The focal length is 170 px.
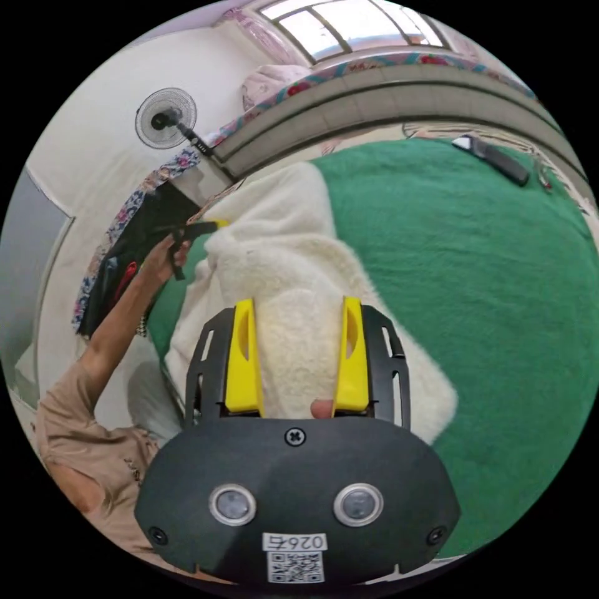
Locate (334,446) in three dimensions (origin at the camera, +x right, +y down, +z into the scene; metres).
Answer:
(0.010, 0.042, 0.041)

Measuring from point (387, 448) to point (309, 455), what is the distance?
0.024 metres

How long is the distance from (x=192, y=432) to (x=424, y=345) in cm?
23.8

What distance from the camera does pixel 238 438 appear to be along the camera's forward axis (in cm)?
4.3

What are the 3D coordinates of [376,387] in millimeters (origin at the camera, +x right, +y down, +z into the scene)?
(32, 35, 64)

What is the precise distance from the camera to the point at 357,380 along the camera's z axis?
0.068m

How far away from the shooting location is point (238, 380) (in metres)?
0.068

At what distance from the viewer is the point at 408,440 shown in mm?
40

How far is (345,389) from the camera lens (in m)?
0.065

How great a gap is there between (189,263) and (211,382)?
826mm

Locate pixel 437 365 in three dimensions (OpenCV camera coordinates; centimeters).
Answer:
(16.6, 7.5, 16.5)

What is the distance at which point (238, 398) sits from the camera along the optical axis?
6.1 cm

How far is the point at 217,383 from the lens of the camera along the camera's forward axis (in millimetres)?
66

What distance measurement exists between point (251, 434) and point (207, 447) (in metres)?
0.016

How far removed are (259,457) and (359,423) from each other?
1.28 inches

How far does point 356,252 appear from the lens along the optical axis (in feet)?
0.905

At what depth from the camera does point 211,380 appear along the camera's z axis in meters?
0.067
